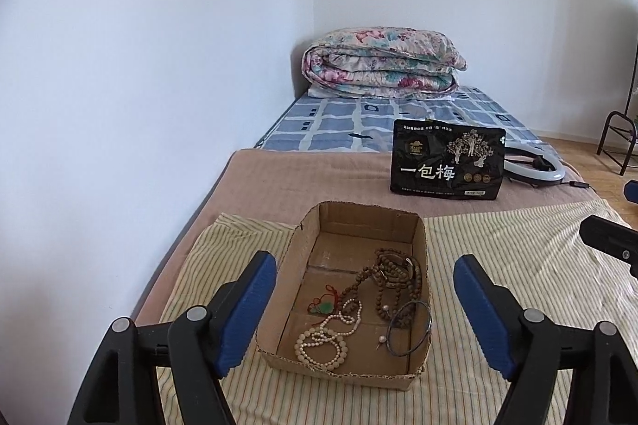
1. Looking at this image, is the black snack bag at (447, 160) narrow enough for a gripper whose fingers open to 0.3 meters? Return JSON.
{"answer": true}
2. Relative to the cardboard box at (336, 240), where is the black snack bag at (447, 160) along the camera's left/right, up/down and forward/back axes? (Unit: meters) Use signs: + is left and up and forward. Return JSON.
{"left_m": -0.211, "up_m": 0.136, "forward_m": 0.105}
